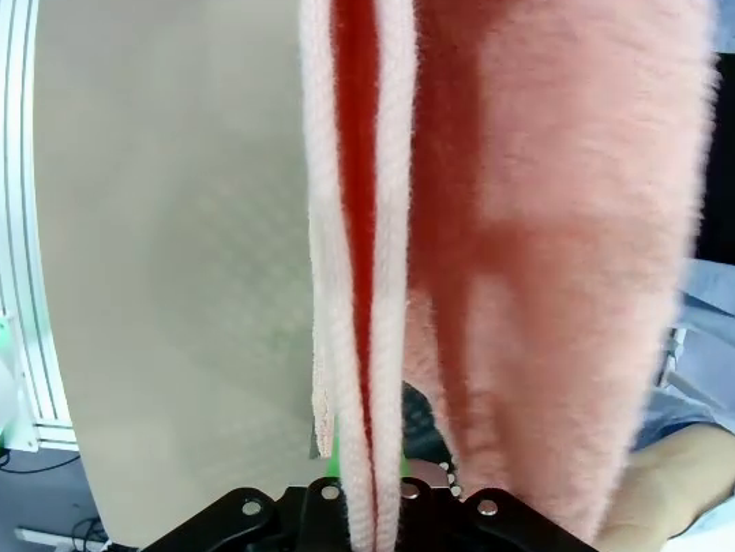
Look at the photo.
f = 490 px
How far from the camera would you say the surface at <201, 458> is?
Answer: about 21.8 in
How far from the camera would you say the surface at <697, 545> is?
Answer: about 32.0 in
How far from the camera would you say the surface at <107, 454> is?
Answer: about 21.0 in
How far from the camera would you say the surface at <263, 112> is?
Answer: about 18.3 in
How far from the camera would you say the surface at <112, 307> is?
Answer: about 19.3 in
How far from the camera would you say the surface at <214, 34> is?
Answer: about 17.2 in
